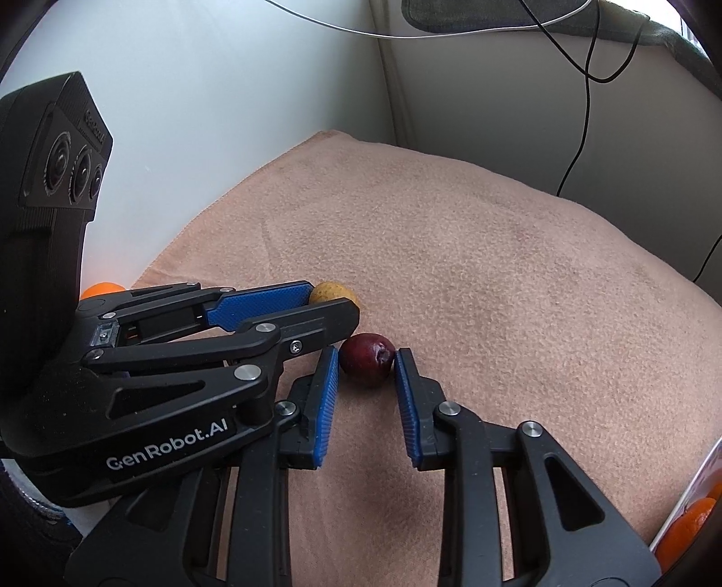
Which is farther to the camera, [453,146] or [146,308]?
[453,146]

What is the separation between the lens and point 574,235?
142mm

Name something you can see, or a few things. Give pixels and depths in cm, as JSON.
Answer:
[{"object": "dark red plum", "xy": [367, 364], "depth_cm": 11.5}]

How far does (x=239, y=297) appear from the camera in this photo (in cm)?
12.1

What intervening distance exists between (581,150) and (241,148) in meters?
0.358

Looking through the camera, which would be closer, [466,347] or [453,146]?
[466,347]

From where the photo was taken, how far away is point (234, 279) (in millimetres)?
178

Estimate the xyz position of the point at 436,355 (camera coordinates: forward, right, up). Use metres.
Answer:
(0.122, 0.034, -0.032)

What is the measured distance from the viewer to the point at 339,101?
11.27 inches

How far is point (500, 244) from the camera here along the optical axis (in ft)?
0.498

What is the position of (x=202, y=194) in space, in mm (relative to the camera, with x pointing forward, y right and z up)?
(219, -150, 84)

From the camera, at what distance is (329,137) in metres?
0.277

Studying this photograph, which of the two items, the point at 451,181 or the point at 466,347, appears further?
the point at 451,181

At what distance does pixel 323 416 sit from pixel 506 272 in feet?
0.391

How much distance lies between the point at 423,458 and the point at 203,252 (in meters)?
0.218

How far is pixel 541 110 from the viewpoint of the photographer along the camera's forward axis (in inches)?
8.31

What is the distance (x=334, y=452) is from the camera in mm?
106

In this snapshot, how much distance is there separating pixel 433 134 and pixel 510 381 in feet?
1.154
